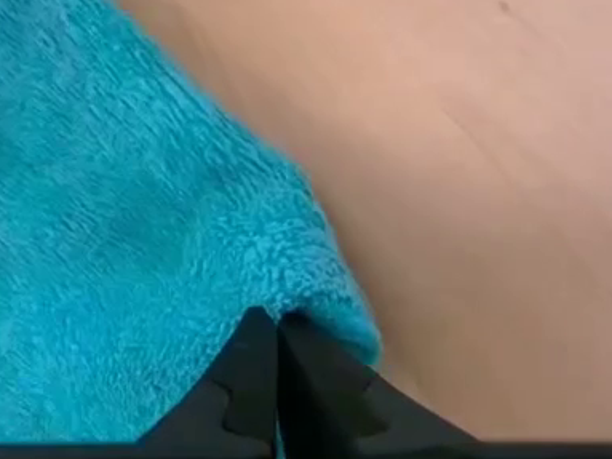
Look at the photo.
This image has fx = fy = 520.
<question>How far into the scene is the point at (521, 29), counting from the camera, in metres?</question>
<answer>0.137 m.</answer>
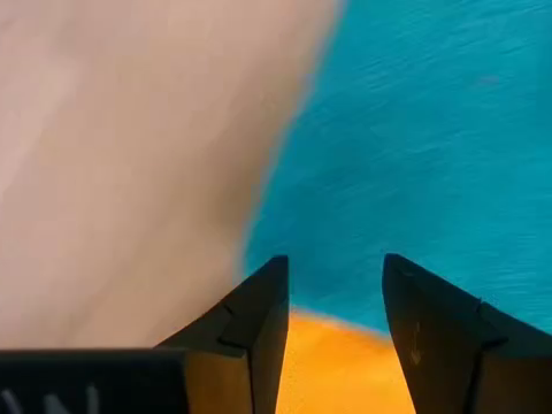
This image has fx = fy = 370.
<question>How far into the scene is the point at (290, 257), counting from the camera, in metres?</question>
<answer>0.141 m.</answer>
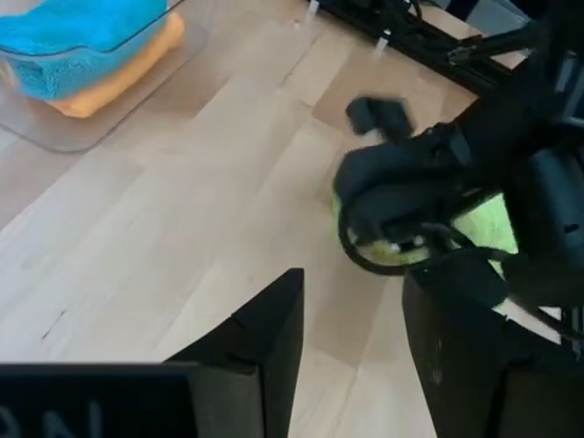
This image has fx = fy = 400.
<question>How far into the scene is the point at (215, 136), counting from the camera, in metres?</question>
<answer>0.389 m.</answer>
